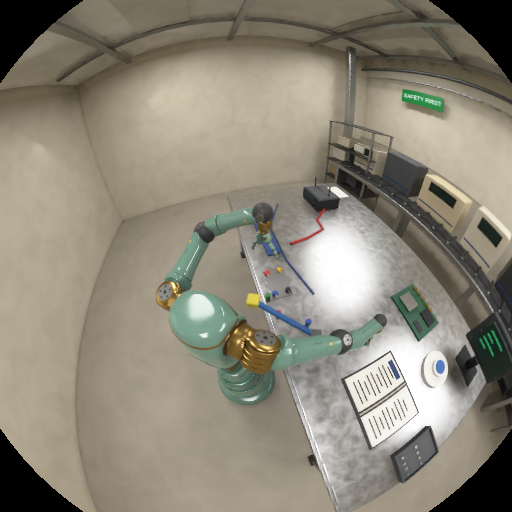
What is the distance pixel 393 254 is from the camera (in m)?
1.224

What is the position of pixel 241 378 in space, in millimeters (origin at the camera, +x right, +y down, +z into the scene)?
(-73, 619, 798)

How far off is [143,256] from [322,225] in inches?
103.93

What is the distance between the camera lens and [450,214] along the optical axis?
1.347 metres

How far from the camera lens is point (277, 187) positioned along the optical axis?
3.918 meters

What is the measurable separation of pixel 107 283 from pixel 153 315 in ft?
3.972

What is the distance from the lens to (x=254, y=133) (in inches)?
124.01

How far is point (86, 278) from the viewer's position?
2057mm

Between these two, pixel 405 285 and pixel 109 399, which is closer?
pixel 405 285

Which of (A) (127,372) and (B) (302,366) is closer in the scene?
(B) (302,366)

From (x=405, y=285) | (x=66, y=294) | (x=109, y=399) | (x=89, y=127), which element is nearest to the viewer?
(x=405, y=285)

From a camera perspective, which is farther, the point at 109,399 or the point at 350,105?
the point at 350,105

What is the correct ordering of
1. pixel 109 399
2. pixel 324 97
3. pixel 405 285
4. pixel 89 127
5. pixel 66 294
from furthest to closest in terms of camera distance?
pixel 324 97 > pixel 89 127 > pixel 66 294 > pixel 109 399 > pixel 405 285

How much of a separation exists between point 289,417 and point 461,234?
368.7 centimetres

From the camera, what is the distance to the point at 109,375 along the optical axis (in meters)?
1.306

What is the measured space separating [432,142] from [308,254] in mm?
3555

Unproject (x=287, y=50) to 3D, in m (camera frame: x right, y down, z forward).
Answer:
(0.600, -3.913, 1.927)

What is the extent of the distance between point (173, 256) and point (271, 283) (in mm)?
1962

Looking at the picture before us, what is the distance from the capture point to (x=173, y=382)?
136.1cm

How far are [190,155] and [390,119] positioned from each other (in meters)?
4.366

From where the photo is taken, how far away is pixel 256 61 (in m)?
2.059

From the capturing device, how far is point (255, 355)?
38.9cm

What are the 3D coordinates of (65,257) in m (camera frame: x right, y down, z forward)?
(-2.693, 0.021, 1.638)
